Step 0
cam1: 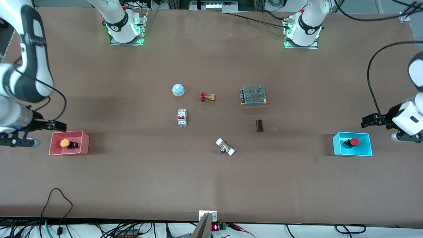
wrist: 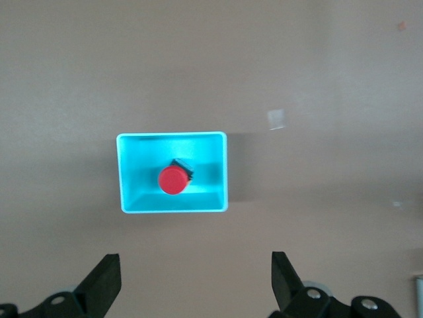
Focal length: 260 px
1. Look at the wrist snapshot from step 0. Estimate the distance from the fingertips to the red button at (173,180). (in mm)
178
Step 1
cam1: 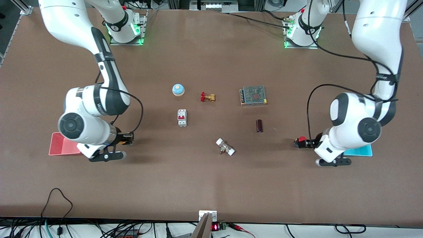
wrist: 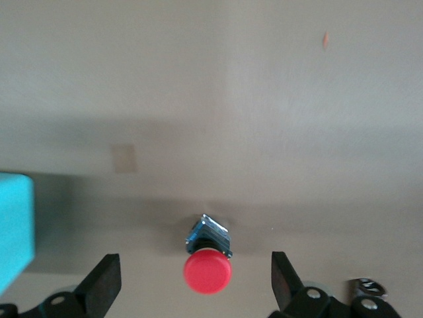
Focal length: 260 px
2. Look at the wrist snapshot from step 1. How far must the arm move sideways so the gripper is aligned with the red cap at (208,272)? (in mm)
right: 6
